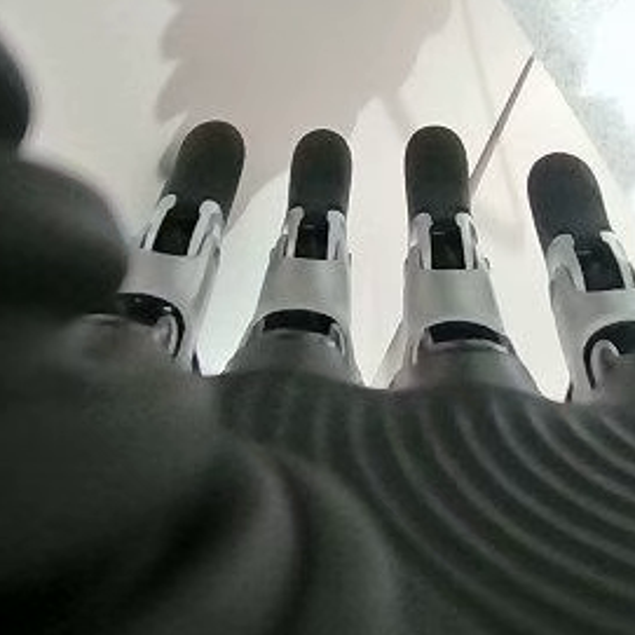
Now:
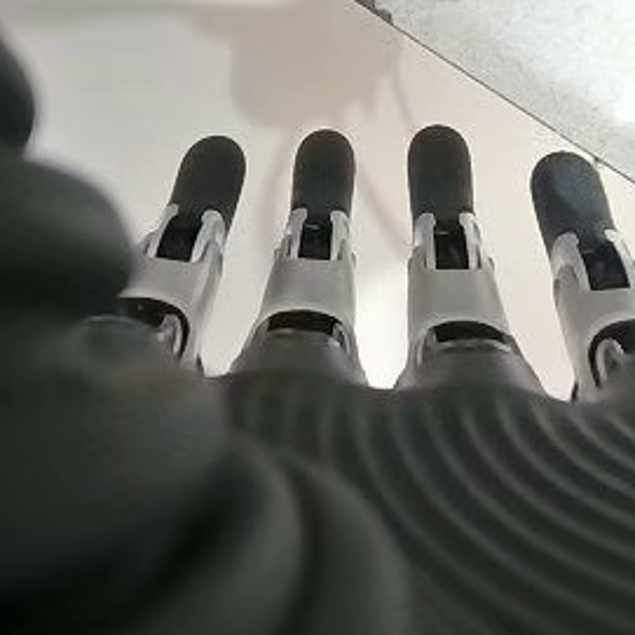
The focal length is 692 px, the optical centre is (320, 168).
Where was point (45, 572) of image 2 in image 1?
on the gripper
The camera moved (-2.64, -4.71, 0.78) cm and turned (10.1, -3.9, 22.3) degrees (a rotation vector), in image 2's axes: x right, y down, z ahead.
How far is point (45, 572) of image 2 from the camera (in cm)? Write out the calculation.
Match in image 1: it moves with the camera, so can't triangulate
Depth by eye ≈ 4.7 cm
